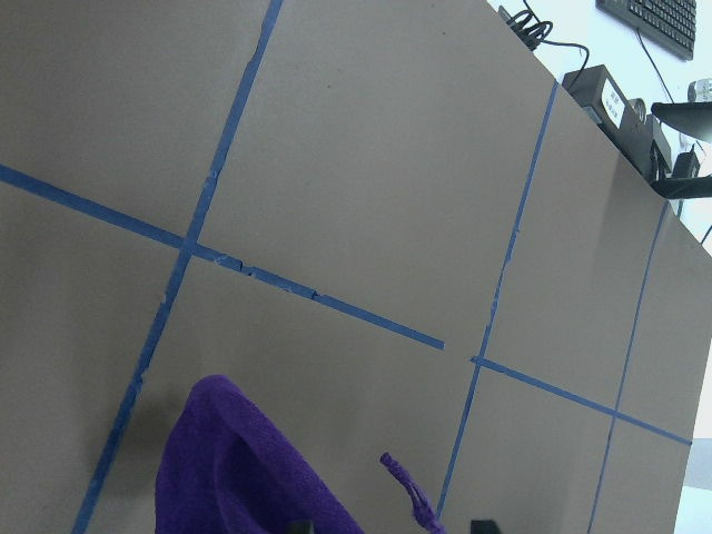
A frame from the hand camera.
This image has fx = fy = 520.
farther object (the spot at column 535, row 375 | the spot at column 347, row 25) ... the spot at column 535, row 375
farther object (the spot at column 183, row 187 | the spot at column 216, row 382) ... the spot at column 183, row 187
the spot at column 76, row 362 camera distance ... 0.36 meters
